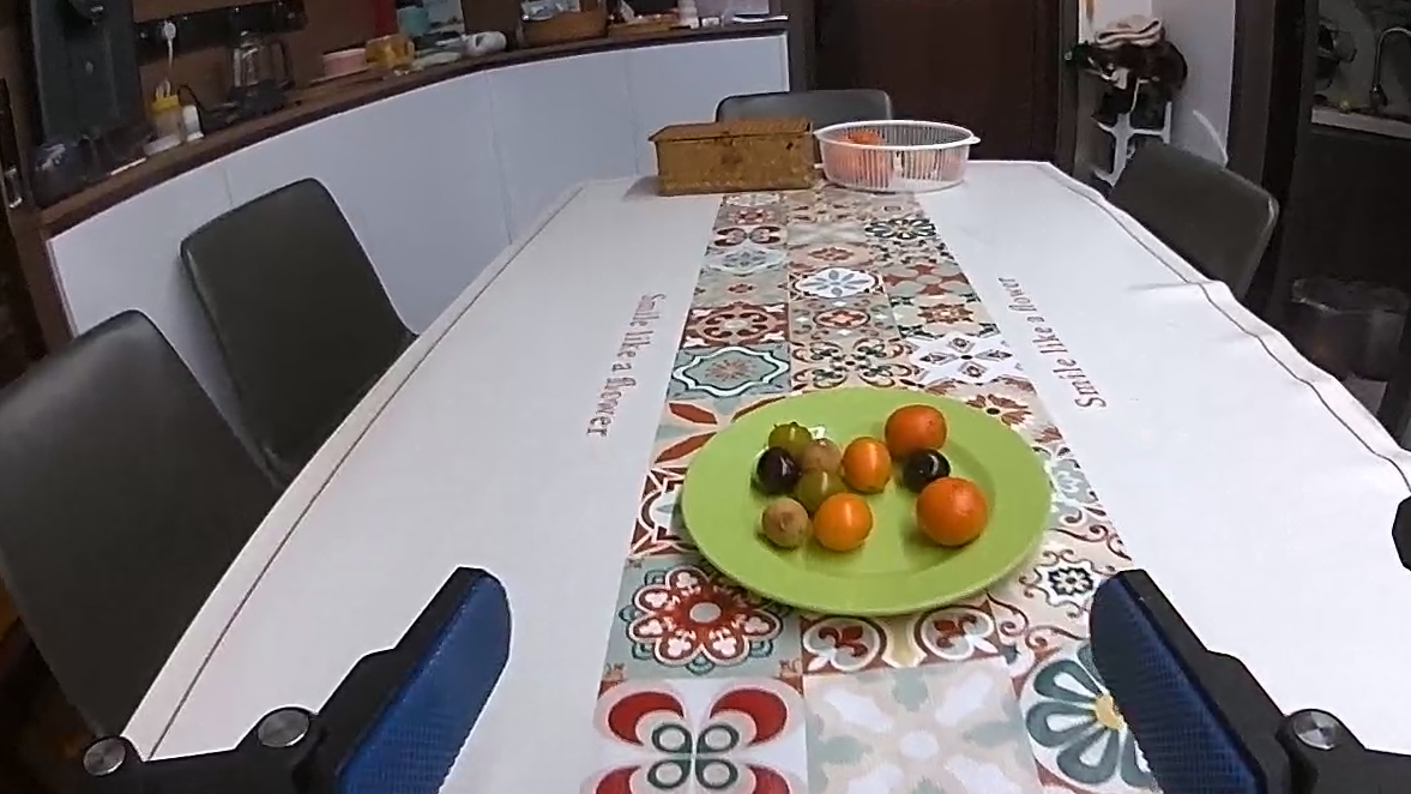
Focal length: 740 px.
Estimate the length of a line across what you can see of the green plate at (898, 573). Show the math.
True size ≈ 21.8 cm
Opposite edges: (682, 490), (1048, 513)
Size in the image = √((1048 − 682)² + (513 − 490)²) = 367 px
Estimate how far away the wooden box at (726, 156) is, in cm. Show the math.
True size ≈ 25.1 cm
Opposite edges: (657, 160), (811, 152)
Size in the image = √((811 − 657)² + (160 − 152)²) = 154 px
Depth = focal length × true size ÷ size in the image = 740 × 25.1 ÷ 154 = 120.6 cm
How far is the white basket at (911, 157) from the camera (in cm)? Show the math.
True size ≈ 23.5 cm
Opposite edges: (821, 156), (968, 156)
Size in the image = 968 − 821 = 147 px
Depth = focal length × true size ÷ size in the image = 740 × 23.5 ÷ 147 = 118.3 cm
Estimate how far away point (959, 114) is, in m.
2.50
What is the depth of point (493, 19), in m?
2.10
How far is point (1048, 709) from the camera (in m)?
0.30
